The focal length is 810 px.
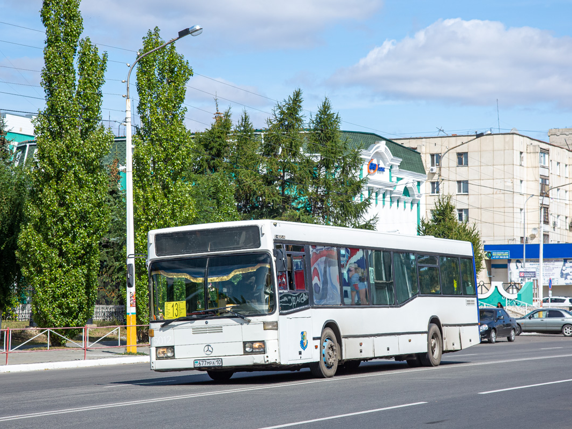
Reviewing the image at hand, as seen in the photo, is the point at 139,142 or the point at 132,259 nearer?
the point at 132,259

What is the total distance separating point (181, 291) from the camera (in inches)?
572

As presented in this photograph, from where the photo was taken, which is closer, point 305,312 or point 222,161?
point 305,312

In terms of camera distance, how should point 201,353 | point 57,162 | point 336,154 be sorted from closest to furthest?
point 201,353 < point 57,162 < point 336,154

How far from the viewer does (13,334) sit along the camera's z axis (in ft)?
82.7

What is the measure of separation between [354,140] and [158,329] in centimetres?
4474

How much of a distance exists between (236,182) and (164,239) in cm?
2908

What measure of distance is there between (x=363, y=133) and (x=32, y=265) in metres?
34.9

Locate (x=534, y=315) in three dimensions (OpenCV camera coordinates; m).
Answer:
(12.99, 5.25, 42.43)

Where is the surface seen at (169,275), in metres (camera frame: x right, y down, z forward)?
(-2.12, 1.10, 14.71)

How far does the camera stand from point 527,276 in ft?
215

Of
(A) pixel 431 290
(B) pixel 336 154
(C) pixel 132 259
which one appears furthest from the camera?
(B) pixel 336 154

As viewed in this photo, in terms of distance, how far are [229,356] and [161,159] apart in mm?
18228

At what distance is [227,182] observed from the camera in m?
43.0

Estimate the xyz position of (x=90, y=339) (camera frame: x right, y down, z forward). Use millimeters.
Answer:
(-7386, 4725, 30628)

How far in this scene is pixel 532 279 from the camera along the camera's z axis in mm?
79665

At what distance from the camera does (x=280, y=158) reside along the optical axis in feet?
137

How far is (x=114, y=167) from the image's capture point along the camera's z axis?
4776 centimetres

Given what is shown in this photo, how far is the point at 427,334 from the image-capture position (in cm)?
1905

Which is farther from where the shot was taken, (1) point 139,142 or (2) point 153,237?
(1) point 139,142

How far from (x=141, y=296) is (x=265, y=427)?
22635 mm

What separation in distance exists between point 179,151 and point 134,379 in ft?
51.7

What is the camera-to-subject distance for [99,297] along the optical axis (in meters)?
40.5
